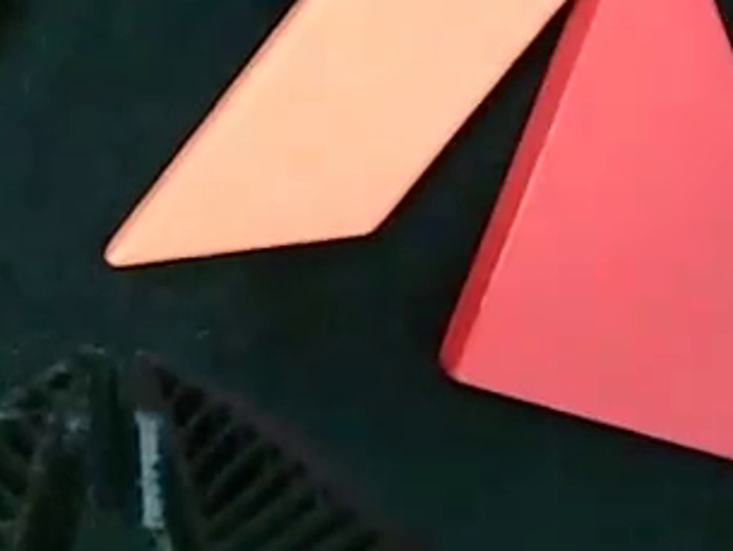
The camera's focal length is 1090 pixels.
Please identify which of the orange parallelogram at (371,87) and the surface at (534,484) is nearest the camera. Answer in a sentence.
The orange parallelogram at (371,87) is closest.
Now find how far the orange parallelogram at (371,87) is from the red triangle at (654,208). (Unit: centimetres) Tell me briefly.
approx 4.3 centimetres
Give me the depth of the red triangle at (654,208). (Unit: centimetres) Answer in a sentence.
It's roughly 15.7 centimetres from the lens.
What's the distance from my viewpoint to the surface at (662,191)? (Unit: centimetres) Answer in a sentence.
The depth is 15.6 centimetres.
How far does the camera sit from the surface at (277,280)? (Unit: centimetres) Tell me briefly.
15.2 centimetres from the camera.
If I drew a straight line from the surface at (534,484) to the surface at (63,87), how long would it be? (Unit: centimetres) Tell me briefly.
Roughly 9.0 centimetres.
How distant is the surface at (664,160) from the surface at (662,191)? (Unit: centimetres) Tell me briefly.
Just about 0.4 centimetres.
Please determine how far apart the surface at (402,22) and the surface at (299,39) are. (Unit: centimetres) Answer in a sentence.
That's roughly 1.3 centimetres.
